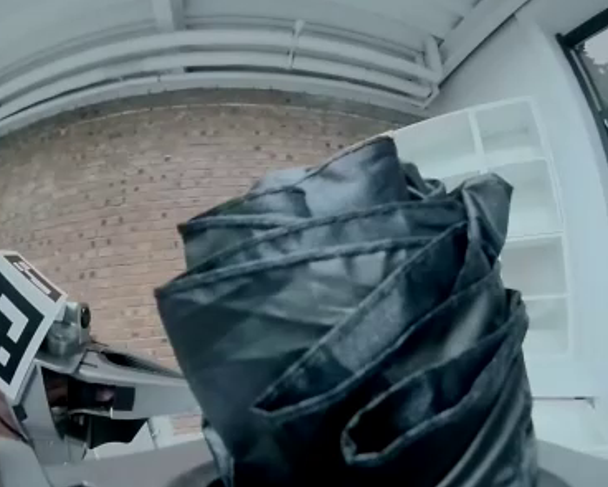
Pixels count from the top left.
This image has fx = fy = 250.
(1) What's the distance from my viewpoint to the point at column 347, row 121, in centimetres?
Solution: about 177.7 centimetres
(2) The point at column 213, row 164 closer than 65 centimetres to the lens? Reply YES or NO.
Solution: NO
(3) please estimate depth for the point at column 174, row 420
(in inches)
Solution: about 47.1 inches
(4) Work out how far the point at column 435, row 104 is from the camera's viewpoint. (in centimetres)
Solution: about 174.0 centimetres
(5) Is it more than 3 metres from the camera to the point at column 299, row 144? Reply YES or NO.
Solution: NO
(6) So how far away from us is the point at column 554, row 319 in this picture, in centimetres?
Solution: about 73.9 centimetres
